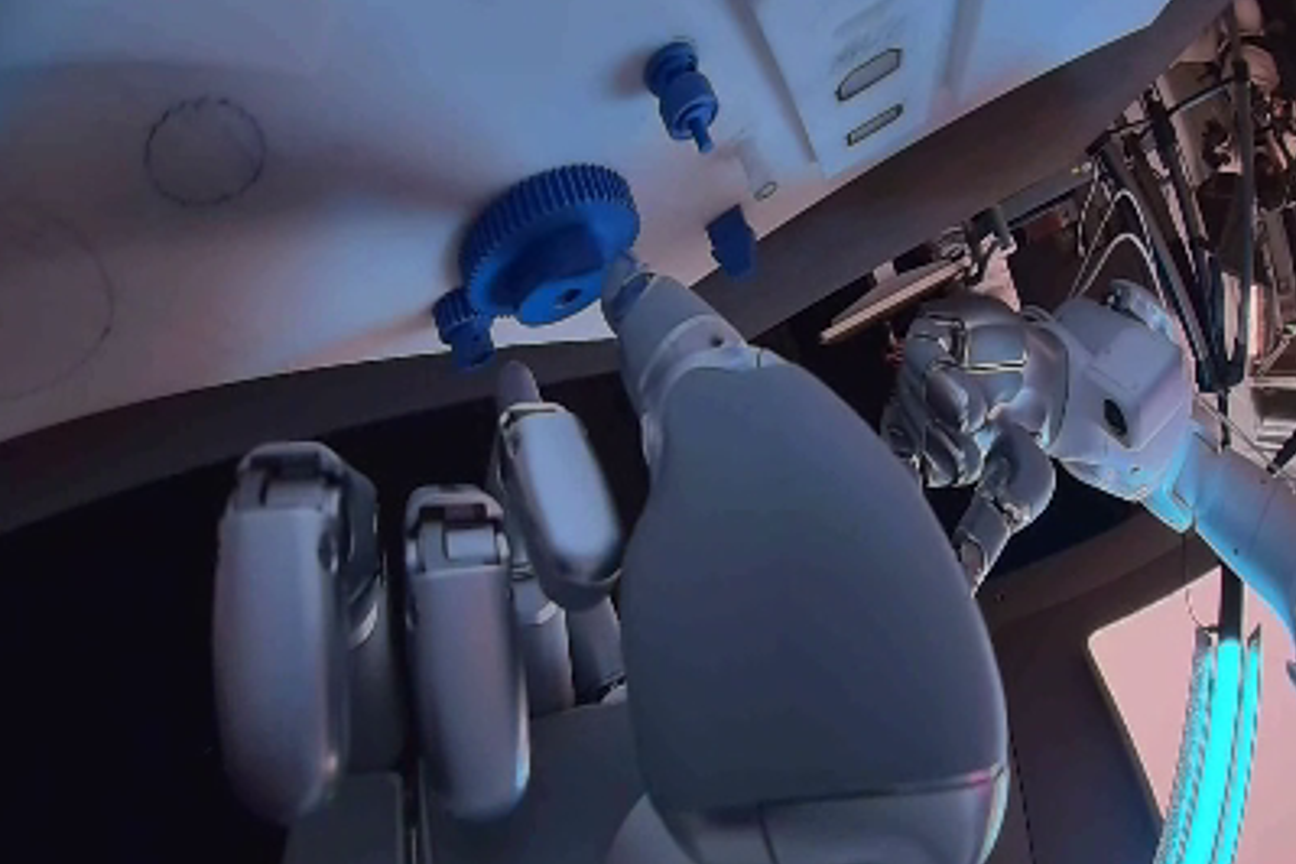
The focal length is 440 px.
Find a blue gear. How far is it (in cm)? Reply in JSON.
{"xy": [540, 251], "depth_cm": 12.0}
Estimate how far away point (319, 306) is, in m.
0.11
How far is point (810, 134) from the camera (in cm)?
13.3
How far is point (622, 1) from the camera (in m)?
0.07
